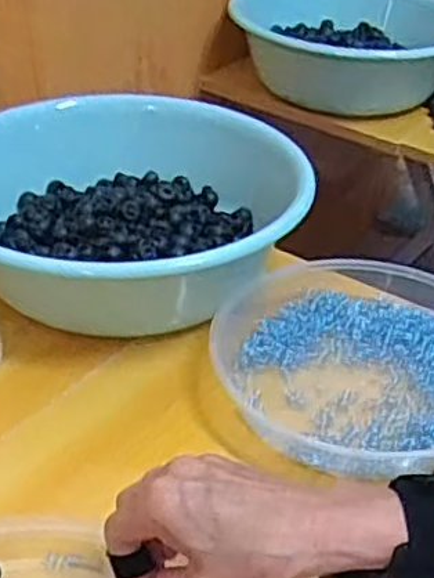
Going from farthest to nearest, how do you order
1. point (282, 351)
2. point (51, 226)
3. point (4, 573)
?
point (51, 226)
point (282, 351)
point (4, 573)

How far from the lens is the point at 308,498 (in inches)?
14.79

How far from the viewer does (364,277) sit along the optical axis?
700 millimetres

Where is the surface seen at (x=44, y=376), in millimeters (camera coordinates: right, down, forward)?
(-125, 66, 610)

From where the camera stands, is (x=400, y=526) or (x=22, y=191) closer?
(x=400, y=526)

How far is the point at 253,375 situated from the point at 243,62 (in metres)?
0.601

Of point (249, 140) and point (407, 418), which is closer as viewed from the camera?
point (407, 418)

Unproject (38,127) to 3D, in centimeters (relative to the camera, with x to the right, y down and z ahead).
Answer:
(-15.5, -13.8, 75.9)

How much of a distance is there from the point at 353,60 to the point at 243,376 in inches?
18.49

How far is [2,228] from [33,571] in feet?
1.128

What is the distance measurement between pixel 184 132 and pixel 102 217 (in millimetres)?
135

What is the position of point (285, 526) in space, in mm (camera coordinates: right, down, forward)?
(31, 109, 363)

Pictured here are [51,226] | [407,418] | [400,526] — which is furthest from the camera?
[51,226]

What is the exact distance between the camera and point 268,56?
966mm

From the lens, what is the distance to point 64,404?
58.6 centimetres

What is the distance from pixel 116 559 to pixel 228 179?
0.432m

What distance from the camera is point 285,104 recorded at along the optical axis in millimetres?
1026

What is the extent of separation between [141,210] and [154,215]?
1.1 centimetres

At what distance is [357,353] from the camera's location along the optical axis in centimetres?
62.9

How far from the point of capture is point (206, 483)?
0.382m

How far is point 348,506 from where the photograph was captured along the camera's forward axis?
0.367 meters

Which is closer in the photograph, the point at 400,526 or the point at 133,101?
the point at 400,526

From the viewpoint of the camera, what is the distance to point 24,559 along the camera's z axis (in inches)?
18.43
